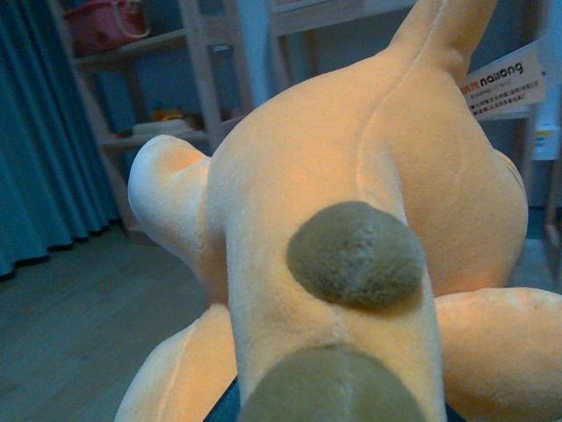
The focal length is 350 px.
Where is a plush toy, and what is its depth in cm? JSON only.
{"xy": [357, 224], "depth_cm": 6.3}
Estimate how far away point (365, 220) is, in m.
0.063
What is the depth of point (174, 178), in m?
0.132
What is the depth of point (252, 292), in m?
0.068
